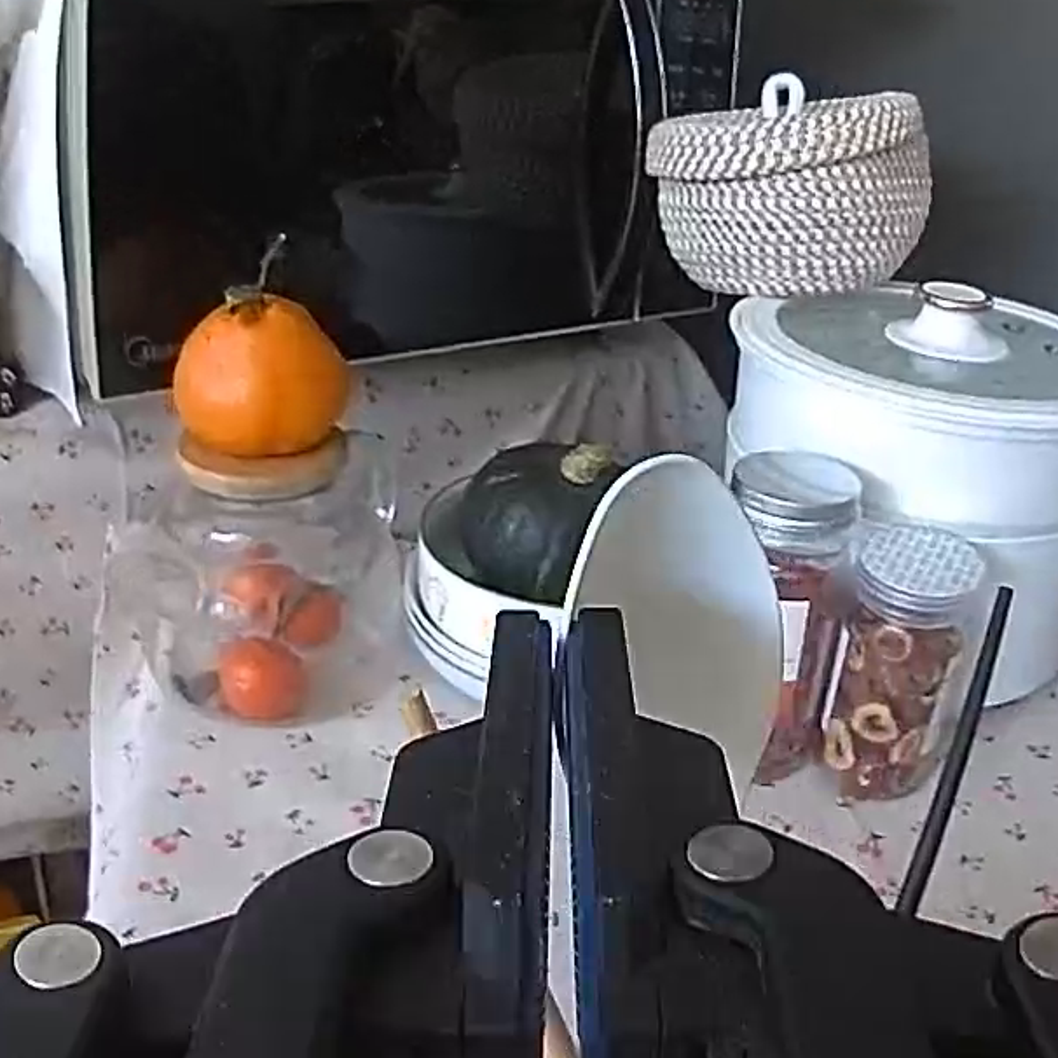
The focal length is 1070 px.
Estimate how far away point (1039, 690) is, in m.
0.546
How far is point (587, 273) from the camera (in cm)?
72.9
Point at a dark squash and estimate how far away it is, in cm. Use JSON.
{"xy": [529, 503], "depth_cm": 51.9}
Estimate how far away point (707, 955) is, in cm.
7.2
